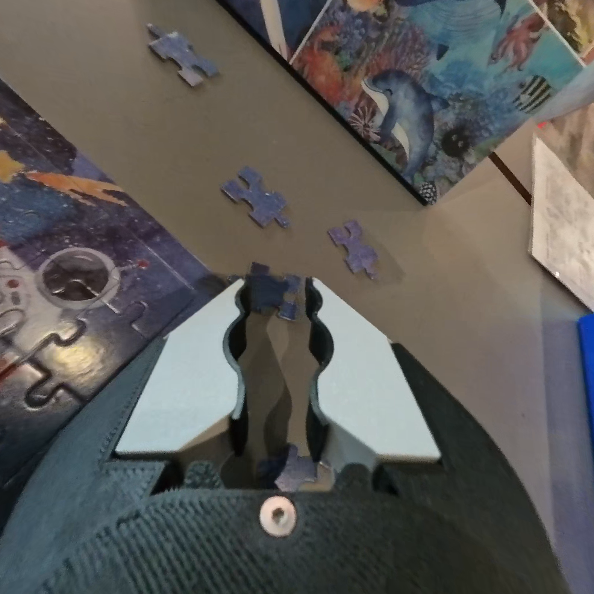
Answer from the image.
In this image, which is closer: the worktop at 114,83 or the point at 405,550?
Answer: point at 405,550
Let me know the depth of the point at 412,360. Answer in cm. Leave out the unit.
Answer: 8.8
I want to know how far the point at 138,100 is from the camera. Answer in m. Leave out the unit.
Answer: 0.162
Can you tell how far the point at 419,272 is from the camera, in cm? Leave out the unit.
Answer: 22.8
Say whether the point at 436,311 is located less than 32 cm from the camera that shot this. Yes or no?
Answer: Yes
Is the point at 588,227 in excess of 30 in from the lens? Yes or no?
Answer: No
